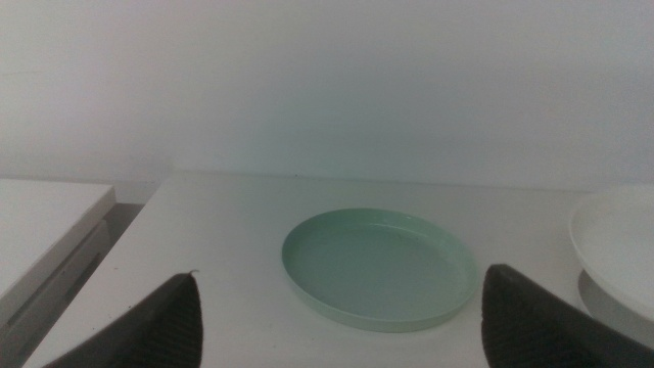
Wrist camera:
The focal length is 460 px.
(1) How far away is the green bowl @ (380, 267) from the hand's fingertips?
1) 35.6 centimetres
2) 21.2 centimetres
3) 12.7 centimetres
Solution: 1
